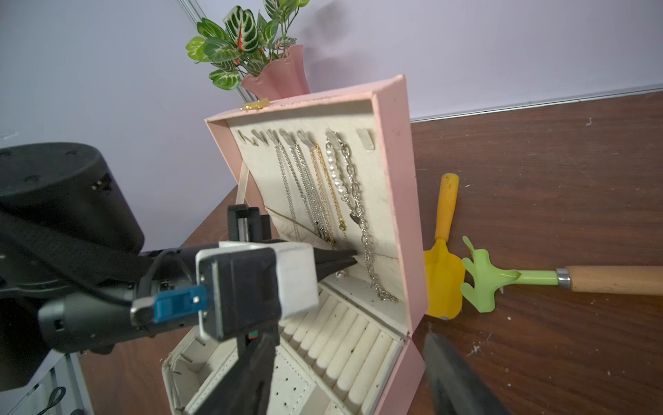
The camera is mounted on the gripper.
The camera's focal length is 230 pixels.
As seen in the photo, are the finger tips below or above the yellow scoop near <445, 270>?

The finger tips appear below the yellow scoop near <445, 270> in the photo.

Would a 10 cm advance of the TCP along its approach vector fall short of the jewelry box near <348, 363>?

No

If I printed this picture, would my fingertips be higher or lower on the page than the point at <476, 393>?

The fingertips are higher in the picture.

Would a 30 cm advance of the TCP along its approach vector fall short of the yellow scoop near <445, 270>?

No

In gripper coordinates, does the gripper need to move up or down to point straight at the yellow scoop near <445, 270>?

You'd move down.

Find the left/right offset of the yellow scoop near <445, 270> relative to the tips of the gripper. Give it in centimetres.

My estimate is 12.7 cm right.

